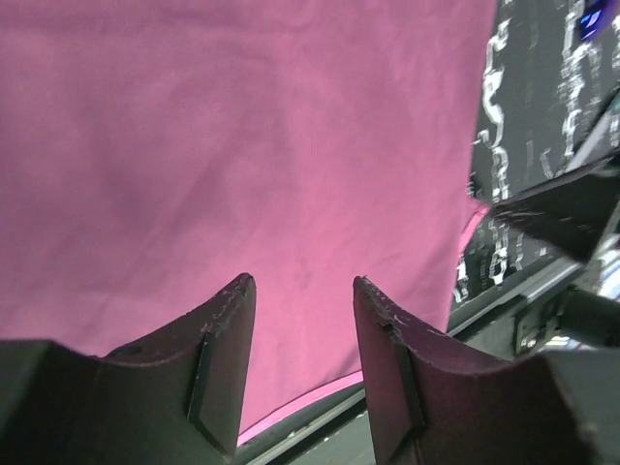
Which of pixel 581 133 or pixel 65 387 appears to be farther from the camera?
pixel 581 133

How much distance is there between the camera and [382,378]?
0.313 ft

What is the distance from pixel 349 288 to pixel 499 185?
0.18 meters

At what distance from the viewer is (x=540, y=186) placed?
0.27 metres

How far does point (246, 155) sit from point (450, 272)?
221 millimetres

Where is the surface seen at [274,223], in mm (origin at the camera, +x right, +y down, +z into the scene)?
(-22, -8, 229)

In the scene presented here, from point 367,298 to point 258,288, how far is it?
125mm

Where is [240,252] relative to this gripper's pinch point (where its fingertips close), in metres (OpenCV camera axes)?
(-0.039, -0.010, 0.072)

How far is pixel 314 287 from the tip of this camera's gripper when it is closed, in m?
0.11

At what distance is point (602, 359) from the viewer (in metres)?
0.03

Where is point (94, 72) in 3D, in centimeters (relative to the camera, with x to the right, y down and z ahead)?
(-9.4, -7.1, 16.2)

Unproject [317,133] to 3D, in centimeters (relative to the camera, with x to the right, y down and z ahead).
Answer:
(0.4, -6.3, 23.0)

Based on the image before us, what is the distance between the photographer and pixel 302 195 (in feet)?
0.77

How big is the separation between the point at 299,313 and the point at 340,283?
0.120 ft

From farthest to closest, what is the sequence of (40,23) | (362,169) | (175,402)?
(362,169) → (40,23) → (175,402)

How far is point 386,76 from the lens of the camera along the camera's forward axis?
24.7 cm

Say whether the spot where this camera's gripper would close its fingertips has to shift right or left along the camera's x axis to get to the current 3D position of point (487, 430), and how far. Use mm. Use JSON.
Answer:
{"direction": "right", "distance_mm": 25}

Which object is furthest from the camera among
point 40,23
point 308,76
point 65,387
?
point 308,76

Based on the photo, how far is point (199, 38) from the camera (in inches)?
7.16

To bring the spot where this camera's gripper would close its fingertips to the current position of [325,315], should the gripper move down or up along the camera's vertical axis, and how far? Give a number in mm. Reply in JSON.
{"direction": "down", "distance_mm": 37}

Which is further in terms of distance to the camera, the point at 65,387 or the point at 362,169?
the point at 362,169

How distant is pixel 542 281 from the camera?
1.484ft

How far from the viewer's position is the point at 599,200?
237mm

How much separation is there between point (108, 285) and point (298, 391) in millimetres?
155

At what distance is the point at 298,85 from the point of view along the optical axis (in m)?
0.22

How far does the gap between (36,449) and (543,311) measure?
0.51 meters

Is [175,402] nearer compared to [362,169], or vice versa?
[175,402]
